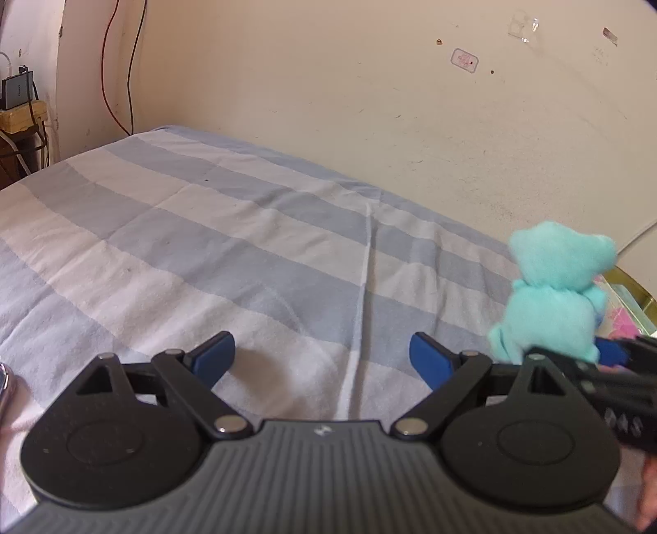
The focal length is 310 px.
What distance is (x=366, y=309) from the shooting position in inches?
8.32

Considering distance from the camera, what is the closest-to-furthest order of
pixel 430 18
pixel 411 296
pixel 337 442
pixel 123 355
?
pixel 337 442, pixel 123 355, pixel 411 296, pixel 430 18

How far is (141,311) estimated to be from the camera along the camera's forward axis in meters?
0.158

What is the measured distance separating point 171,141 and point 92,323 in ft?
1.051

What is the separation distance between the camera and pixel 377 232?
0.994 feet

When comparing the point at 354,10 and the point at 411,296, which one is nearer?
the point at 411,296

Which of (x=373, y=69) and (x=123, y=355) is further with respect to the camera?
(x=373, y=69)

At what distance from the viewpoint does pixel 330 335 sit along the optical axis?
0.603ft

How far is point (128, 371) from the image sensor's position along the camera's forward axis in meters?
0.080

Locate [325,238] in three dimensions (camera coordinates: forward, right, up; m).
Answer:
(0.268, 0.005, 0.022)

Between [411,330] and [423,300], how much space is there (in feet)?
0.121

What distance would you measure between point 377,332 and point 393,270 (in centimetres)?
7.6

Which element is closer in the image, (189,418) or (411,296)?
(189,418)

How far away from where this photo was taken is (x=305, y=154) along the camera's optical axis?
16.89 inches

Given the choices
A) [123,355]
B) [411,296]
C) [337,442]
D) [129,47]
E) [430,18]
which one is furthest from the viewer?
[129,47]

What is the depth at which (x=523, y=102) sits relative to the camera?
296 mm

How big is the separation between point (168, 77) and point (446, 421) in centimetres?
56.5

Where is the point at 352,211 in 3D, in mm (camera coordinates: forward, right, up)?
(329, 35, 57)

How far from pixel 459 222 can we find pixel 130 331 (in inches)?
16.79

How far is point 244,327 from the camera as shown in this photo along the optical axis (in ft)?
0.562

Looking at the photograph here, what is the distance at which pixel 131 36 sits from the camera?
0.355 metres

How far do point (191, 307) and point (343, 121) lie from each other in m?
0.328

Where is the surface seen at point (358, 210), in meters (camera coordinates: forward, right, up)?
(0.332, 0.042, 0.059)
